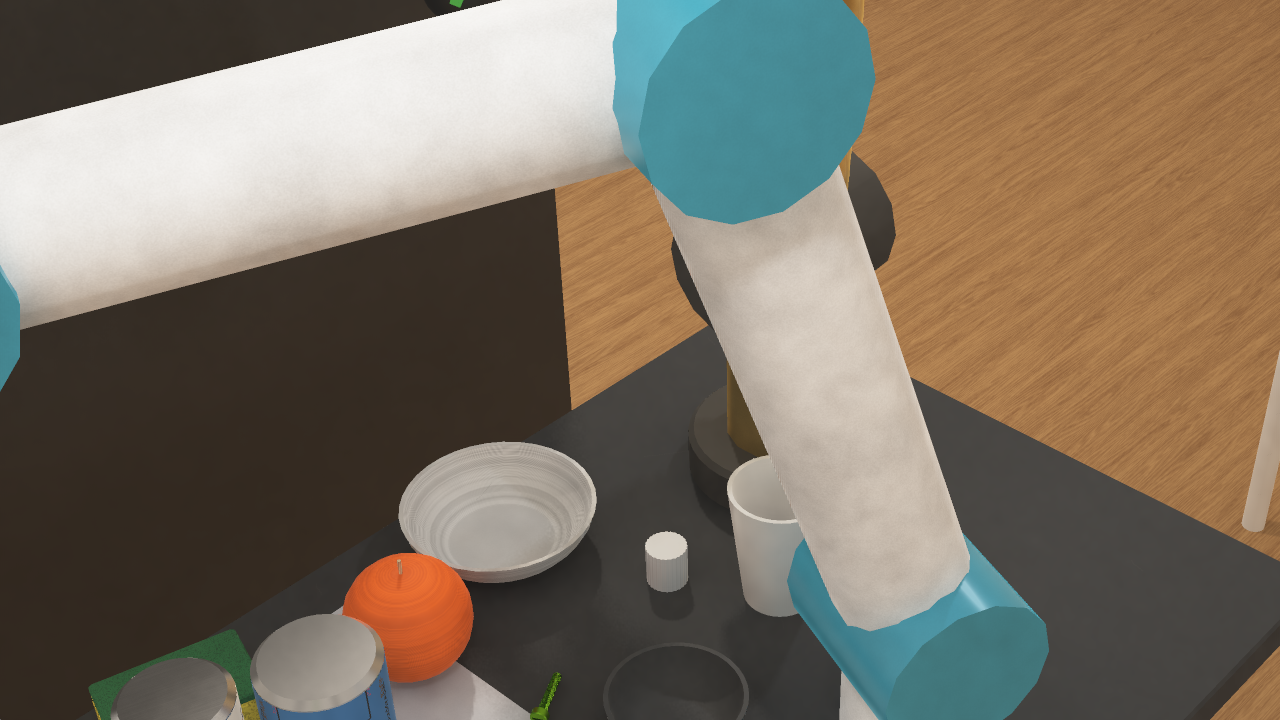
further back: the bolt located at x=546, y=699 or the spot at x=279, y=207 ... bolt located at x=546, y=699
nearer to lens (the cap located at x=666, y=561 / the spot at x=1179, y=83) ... cap located at x=666, y=561
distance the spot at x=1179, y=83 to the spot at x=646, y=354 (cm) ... 127.8
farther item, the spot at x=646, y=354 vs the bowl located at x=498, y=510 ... spot at x=646, y=354
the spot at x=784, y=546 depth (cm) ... 107.7
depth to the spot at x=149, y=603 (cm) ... 142.3
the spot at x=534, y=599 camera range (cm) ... 114.5
